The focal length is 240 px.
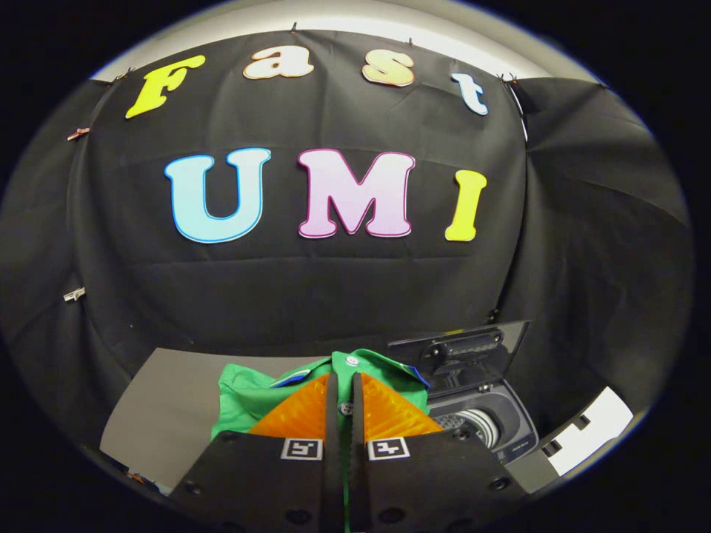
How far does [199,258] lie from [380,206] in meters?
0.610

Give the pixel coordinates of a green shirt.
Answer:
(252, 396)

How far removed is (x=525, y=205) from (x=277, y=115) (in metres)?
1.060

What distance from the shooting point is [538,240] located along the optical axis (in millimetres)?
830

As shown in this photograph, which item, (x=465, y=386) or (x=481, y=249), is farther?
(x=481, y=249)

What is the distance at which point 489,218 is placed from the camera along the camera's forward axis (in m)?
0.849

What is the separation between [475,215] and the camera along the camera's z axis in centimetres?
83.3

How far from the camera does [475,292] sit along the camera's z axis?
944 mm

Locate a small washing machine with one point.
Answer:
[497,437]

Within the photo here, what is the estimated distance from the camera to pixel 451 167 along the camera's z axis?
75.4 cm

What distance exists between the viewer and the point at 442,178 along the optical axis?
76.0cm

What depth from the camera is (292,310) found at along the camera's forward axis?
2.595ft

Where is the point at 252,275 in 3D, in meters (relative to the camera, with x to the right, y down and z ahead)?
(-0.328, 0.029, 0.723)

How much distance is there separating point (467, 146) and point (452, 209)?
301mm

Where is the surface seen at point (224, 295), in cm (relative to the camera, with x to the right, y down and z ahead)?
(-43.6, 10.5, 71.9)

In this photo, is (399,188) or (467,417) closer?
(467,417)

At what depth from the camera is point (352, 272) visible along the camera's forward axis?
2.617 feet

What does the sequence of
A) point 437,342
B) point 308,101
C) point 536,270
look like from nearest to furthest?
point 437,342, point 308,101, point 536,270

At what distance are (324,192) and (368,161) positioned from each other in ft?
0.601

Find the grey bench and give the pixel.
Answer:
(164, 414)
